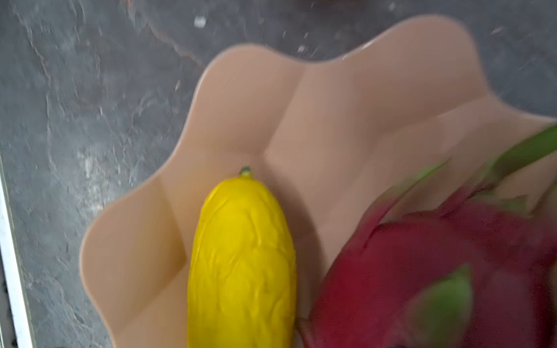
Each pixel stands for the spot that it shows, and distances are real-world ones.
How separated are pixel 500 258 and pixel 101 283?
0.160 m

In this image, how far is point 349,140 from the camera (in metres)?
0.194

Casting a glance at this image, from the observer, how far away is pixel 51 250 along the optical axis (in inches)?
7.31

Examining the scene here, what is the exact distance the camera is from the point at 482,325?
0.121 metres

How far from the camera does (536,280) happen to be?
13.7cm

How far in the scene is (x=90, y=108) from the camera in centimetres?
20.6

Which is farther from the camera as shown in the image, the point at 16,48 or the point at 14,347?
the point at 16,48

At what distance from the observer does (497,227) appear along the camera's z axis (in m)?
0.151

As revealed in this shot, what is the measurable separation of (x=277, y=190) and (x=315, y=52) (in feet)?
0.323

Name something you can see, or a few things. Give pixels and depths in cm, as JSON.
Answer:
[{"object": "dragon fruit", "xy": [442, 290], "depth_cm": 12.1}, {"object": "fruit bowl", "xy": [325, 107], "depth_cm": 18.2}]

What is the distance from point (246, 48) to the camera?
0.151m

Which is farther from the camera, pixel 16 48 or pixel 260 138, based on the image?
pixel 16 48

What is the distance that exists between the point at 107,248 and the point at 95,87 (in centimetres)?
12.6

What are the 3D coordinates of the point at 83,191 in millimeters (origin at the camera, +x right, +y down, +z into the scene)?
(-127, 10, 195)

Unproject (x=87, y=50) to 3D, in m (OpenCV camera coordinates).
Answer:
(-0.134, -0.081, 0.213)

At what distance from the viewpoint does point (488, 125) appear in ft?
0.598

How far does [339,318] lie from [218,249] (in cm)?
5.5

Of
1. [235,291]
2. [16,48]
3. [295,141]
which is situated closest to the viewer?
[235,291]
